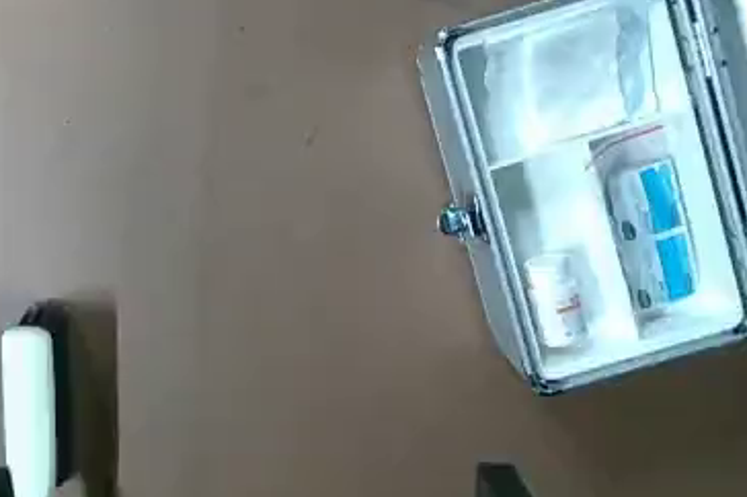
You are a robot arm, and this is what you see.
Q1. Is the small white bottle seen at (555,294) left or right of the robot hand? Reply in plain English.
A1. With respect to the fingers, the small white bottle seen at (555,294) is located on the right.

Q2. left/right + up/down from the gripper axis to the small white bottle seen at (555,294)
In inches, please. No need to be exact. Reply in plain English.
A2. To line the gripper up with the small white bottle seen at (555,294) in its own frame, it should move 7in right and 2in down.

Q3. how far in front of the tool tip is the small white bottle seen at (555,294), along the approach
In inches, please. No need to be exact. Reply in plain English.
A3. The fingertips would draw level with the small white bottle seen at (555,294) after a forward move of 14in.

